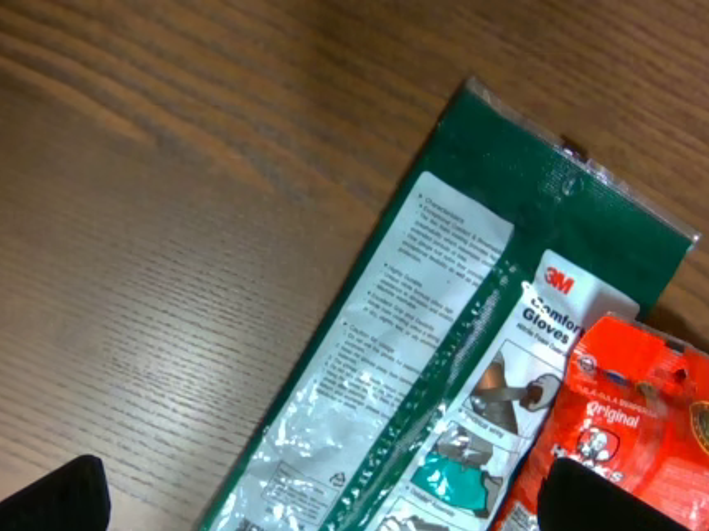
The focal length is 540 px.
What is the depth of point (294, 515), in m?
0.276
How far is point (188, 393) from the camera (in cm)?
27.3
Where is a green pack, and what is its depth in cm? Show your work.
Location: (516, 248)
Endpoints: (316, 332), (514, 466)
Span in the image = sqrt((514 - 316)^2 + (466 - 332)^2) = 239 px
Physical span: about 11.9 cm
Depth = focal length * physical span / span in the image = 540 * 11.9 / 239 = 26.9 cm
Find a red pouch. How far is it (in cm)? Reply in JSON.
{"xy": [658, 419], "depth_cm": 25.0}
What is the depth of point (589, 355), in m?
0.256
